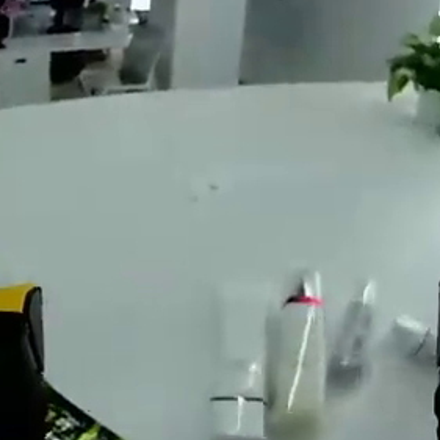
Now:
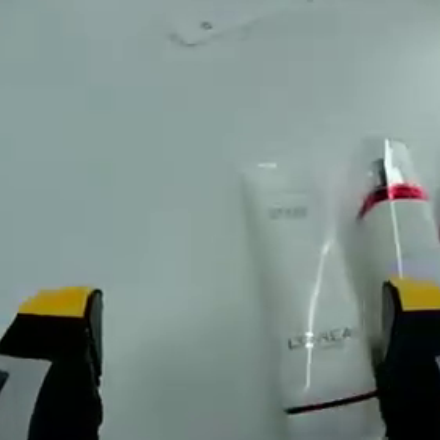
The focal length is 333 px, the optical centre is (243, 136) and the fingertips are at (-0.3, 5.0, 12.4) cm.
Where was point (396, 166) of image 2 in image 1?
[311, 286]
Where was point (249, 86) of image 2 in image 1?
[236, 231]
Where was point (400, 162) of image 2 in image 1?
[314, 284]
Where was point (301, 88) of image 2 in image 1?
[271, 236]
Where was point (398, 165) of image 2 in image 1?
[313, 285]
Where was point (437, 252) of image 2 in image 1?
[320, 337]
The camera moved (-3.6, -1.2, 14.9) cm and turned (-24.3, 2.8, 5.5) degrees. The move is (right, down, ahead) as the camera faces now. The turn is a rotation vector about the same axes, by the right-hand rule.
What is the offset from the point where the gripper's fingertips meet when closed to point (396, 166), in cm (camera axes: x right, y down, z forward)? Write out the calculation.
Same point in image 1: (311, 286)
Lens distortion: large, but it has little effect on this depth
With the camera's turn undone = (311, 286) rotated by (24.3, -2.8, -5.5) degrees = (295, 130)
Disparity in x = 295 - 396 = -101 px
Pixels from centre = 295 - 243 = 52 px
Depth = (focal length × move right - pixels from centre × move ahead) / disparity = (333 × (-3.6) - 52 × 14.9) / (-101) = (-1198.8 - 774.8) / (-101) = -1973.6 / (-101) = 19.5 cm
Right of the camera ≈ 9.8 cm
Down from the camera ≈ 2.0 cm
Offset = (right, down, depth) - fingertips = (9.8, 2.0, 19.5) - (-0.3, 5.0, 12.4) = (10.1, -3.0, 7.1) cm
Between the fingers? no
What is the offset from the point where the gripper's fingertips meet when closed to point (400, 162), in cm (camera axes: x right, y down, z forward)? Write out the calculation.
Same point in image 1: (314, 284)
Lens distortion: large, but it has little effect on this depth
With the camera's turn undone = (314, 284) rotated by (24.3, -2.8, -5.5) degrees = (298, 128)
Disparity in x = 298 - 400 = -102 px
Pixels from centre = 298 - 243 = 55 px
Depth = (focal length × move right - pixels from centre × move ahead) / disparity = (333 × (-3.6) - 55 × 14.9) / (-102) = (-1198.8 - 819.5) / (-102) = -2018.3 / (-102) = 19.8 cm
Right of the camera ≈ 10.1 cm
Down from the camera ≈ 1.7 cm
Offset = (right, down, depth) - fingertips = (10.1, 1.7, 19.8) - (-0.3, 5.0, 12.4) = (10.4, -3.3, 7.4) cm
Between the fingers? no
